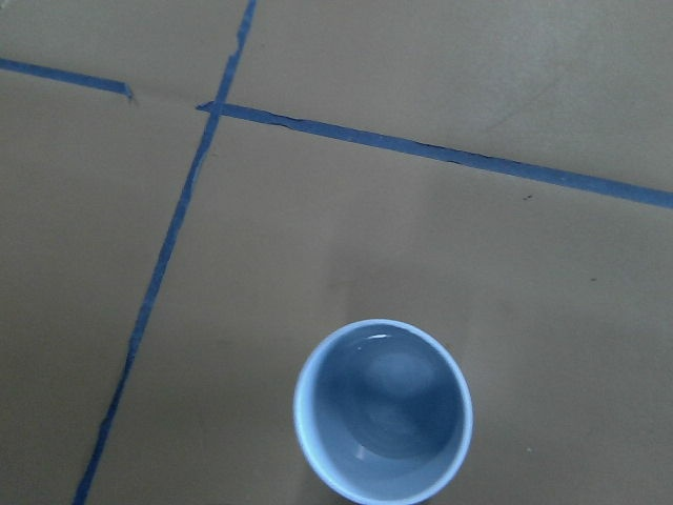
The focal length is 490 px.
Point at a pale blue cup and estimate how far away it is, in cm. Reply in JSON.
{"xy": [384, 404], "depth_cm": 30.0}
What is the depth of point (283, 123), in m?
0.37
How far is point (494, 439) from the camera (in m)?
0.29
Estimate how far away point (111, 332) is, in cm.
36.4
